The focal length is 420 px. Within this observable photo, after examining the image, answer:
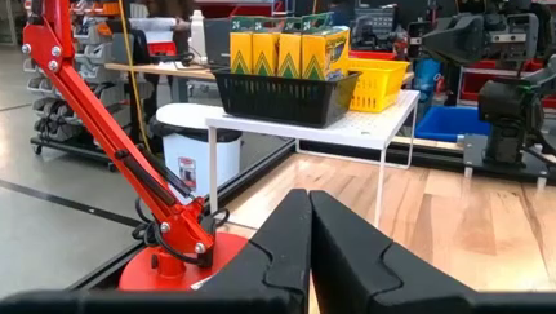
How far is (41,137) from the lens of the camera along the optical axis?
315.2 centimetres

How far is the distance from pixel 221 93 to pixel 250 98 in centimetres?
4.4

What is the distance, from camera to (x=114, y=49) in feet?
8.740

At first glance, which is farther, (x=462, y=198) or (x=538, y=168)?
(x=538, y=168)

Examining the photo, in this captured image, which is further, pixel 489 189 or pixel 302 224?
pixel 489 189

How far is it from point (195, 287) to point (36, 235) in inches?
82.95

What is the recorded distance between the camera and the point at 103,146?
375mm

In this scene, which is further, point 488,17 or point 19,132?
point 19,132

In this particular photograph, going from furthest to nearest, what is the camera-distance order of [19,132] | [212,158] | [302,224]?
[19,132], [212,158], [302,224]

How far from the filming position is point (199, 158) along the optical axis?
2.045 metres

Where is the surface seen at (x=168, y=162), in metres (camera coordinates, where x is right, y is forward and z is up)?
(-0.565, 2.148, -0.025)

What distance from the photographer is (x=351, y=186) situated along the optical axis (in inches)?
25.95

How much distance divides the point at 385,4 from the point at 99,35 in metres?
2.900

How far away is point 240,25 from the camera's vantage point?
0.485 m

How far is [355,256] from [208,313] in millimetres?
40

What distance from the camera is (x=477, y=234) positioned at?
0.523m

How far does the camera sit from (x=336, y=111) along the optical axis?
1.561 feet

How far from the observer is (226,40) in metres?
2.464

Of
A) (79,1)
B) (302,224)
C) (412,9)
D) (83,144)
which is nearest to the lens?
(302,224)

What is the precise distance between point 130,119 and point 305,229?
9.713 feet

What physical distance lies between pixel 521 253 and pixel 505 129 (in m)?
0.270

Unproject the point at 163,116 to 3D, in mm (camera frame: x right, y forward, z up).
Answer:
(-564, 2040, 198)

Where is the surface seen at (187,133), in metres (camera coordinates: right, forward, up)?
(-0.438, 2.021, 0.114)
